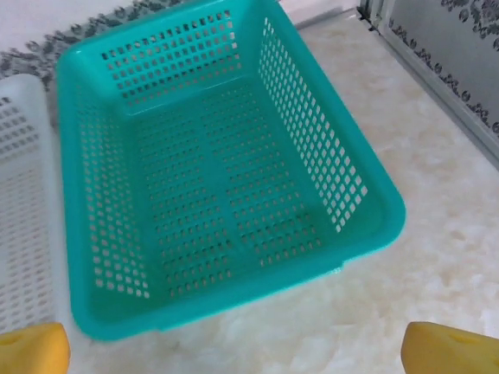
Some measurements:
Give the lateral move that would center the gripper on the white basket at column 11, row 259. I need it in m. Tell me briefly.
Probably 0.261 m to the left.

What's the lateral misalignment of the teal basket at column 225, row 181 relative to the jaws, in m? Tell me briefly.
0.009 m to the left, approximately.

Measured only along the gripper's pointing direction, how far away from the fingertips is the white basket at column 11, row 259, in m? Tell me briefly.
0.266 m forward.

How far must you still advance to be level with the teal basket at column 225, row 181, in m? Tell me briefly.
0.308 m more.

